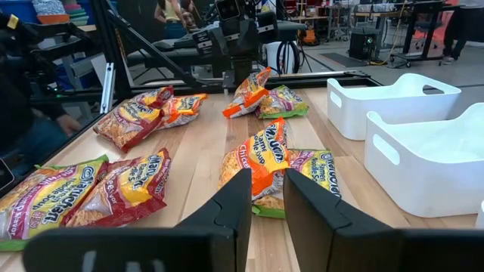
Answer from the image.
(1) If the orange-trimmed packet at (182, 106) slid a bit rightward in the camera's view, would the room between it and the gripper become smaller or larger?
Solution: Smaller
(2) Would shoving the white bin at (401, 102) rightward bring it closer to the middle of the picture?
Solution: No
